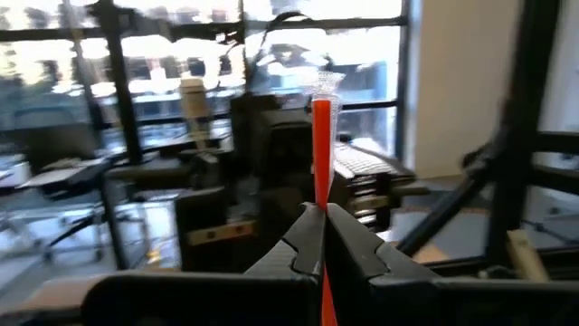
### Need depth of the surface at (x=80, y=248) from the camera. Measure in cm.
Roughly 223.3 cm from the viewpoint.

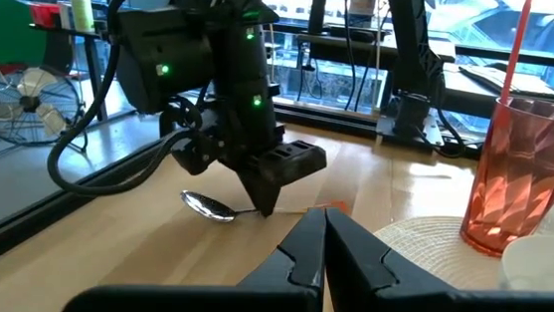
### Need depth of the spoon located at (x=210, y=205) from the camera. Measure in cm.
Roughly 36.7 cm from the viewpoint.

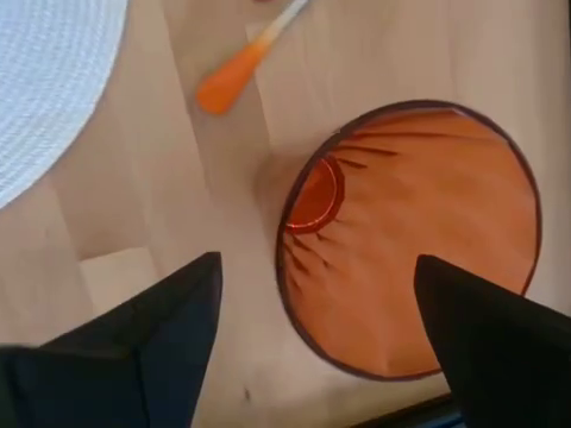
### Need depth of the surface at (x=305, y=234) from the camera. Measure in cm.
Roughly 25.1 cm from the viewpoint.

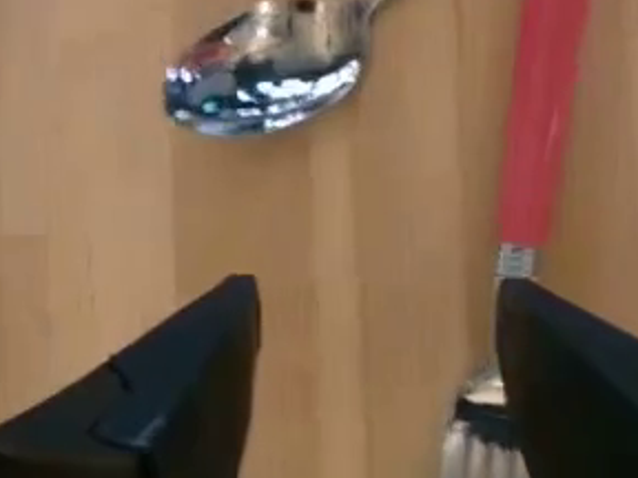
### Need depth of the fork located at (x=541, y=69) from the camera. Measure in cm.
Roughly 19.5 cm from the viewpoint.

